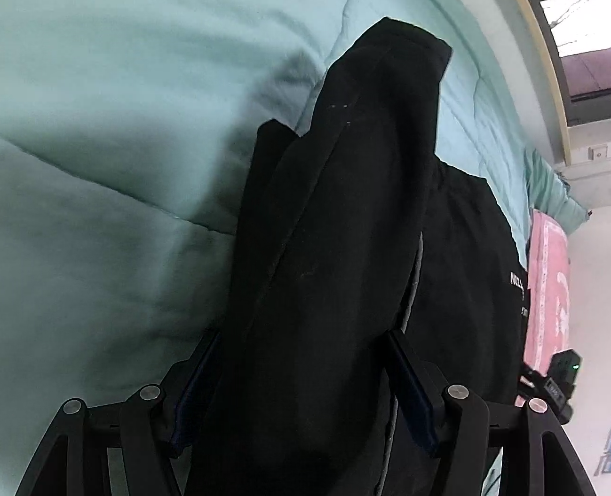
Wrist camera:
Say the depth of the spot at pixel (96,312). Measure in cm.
Approx. 9.2 cm.
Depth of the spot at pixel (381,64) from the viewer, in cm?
Approx. 12.4 cm.
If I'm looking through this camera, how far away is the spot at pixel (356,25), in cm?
Approx. 20.7 cm.
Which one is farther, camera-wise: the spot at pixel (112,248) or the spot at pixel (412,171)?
The spot at pixel (412,171).
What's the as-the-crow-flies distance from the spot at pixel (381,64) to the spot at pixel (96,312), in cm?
Approx. 17.3 cm.
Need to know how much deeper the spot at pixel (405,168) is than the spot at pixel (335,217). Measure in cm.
Approx. 2.2 cm.
